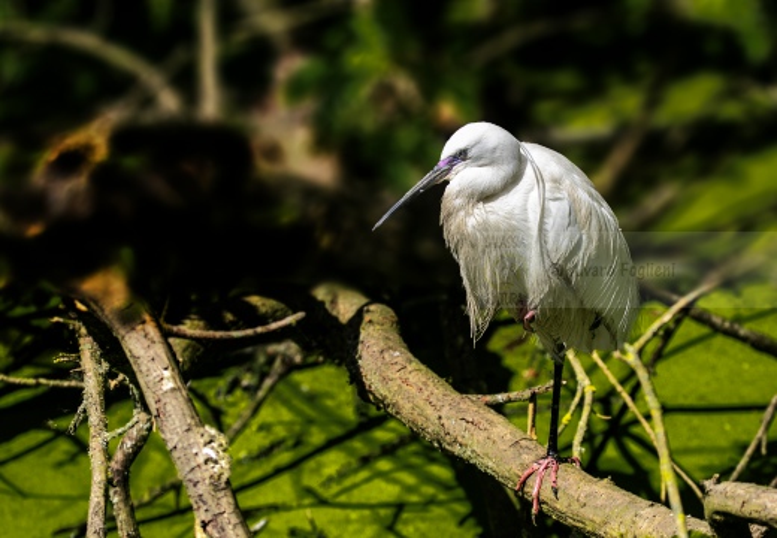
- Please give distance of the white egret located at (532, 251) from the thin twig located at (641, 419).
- 0.19 m or so.
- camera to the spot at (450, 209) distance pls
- I'd estimate 1.35 m.
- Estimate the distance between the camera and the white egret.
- Maybe 1.32 m.
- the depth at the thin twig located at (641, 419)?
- 1.37 m, roughly.
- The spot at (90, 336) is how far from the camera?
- Its depth is about 1.31 m.
